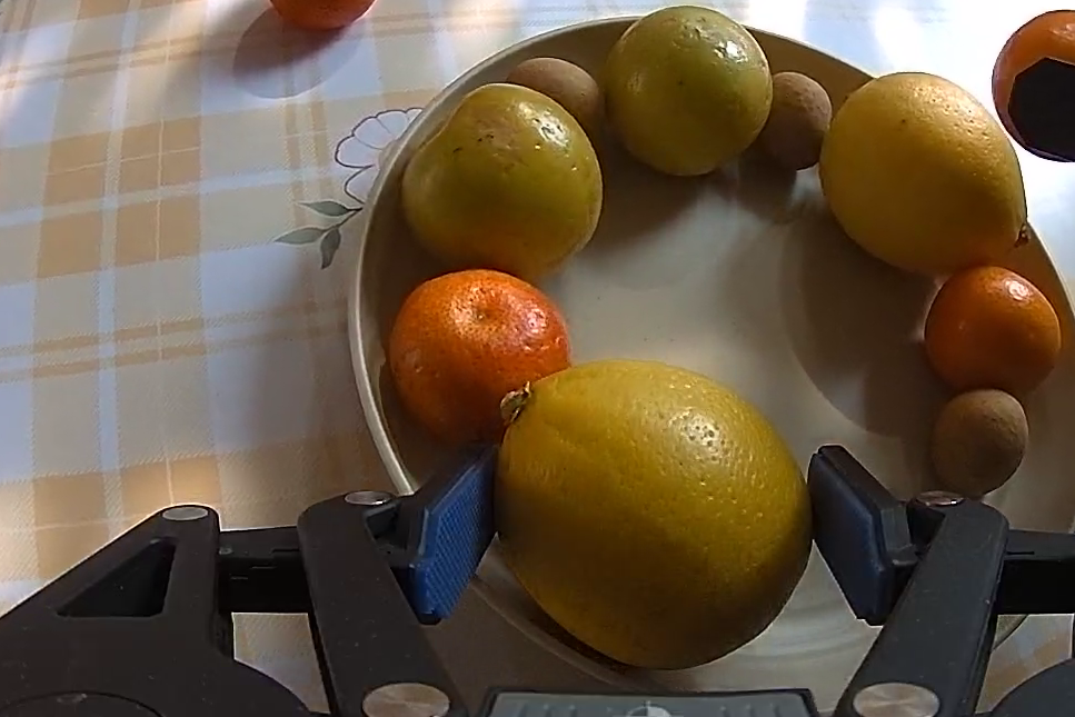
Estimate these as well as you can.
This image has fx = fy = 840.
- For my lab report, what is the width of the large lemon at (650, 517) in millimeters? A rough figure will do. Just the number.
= 51
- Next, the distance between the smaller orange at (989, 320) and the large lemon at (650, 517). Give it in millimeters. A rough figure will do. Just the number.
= 127
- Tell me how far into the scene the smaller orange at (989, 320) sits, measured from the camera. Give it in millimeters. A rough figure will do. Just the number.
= 208
